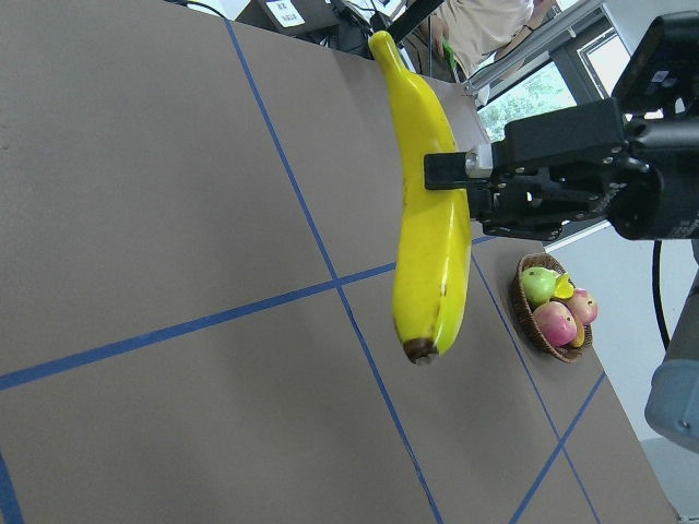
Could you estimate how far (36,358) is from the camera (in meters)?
0.370

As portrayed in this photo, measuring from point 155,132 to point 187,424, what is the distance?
0.300 m

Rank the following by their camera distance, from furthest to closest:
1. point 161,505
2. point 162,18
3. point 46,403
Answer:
point 162,18 → point 161,505 → point 46,403

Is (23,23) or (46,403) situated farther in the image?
(23,23)

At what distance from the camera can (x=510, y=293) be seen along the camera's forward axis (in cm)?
101.5

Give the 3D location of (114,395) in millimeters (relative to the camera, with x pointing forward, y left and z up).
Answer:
(398, 185, -104)

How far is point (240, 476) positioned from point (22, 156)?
0.330 m

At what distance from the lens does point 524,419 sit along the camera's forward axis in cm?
85.5

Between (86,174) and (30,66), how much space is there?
113 millimetres

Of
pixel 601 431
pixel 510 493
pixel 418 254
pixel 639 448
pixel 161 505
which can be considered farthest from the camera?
pixel 639 448

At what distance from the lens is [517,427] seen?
827mm

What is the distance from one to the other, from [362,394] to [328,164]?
334mm

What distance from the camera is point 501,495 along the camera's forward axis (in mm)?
720

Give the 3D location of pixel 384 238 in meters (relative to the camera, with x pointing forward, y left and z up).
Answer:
(0.768, -0.054, 0.039)

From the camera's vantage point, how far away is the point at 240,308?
0.522 metres

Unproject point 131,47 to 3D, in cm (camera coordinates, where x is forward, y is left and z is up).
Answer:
(55.5, 23.9, 23.8)

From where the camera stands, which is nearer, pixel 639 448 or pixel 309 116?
pixel 309 116

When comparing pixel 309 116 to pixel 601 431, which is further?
pixel 601 431

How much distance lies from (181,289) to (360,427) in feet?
0.835

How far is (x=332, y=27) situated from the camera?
102.6cm

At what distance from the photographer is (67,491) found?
35.0 cm

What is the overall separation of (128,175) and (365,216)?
0.354 meters

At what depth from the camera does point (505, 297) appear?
992 mm
